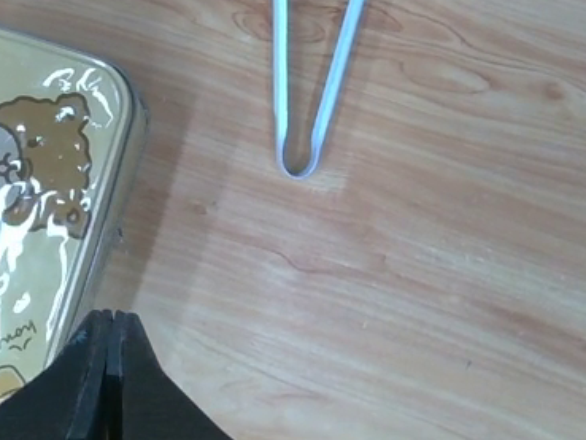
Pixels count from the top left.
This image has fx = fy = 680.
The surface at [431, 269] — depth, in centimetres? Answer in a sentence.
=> The surface at [431, 269] sits 36.7 centimetres from the camera.
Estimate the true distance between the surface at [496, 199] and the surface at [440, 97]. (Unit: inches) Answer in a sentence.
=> The surface at [440, 97] lies at a distance from the surface at [496, 199] of about 2.3 inches.
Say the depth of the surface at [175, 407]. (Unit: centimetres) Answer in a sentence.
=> In camera coordinates, the surface at [175, 407] has a depth of 9.0 centimetres.
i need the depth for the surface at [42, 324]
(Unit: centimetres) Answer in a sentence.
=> Along the camera's viewing axis, the surface at [42, 324] is 27.4 centimetres out.
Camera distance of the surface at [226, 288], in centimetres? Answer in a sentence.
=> Relative to the camera, the surface at [226, 288] sits at a depth of 35.4 centimetres.
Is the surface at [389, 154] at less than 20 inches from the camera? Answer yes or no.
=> yes
